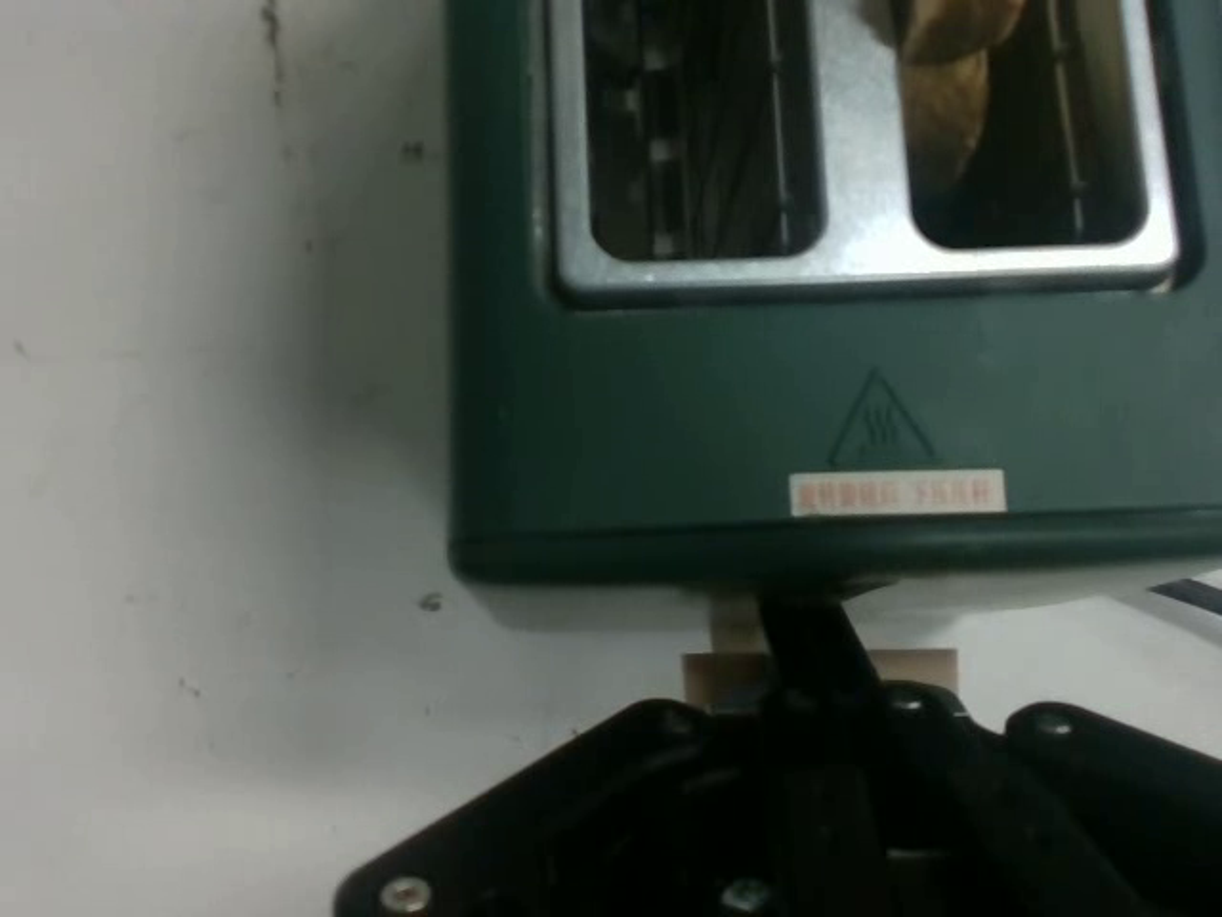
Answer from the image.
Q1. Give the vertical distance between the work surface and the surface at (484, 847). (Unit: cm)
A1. 20.5 cm

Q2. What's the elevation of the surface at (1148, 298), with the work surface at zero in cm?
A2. 16.0 cm

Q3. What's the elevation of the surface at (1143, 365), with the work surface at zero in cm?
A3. 16.0 cm

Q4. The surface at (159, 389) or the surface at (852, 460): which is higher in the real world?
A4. The surface at (852, 460)

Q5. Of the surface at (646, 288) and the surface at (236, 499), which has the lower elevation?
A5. The surface at (236, 499)

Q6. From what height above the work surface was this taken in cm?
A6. 32.3 cm

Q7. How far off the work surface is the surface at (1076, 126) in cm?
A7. 14.9 cm

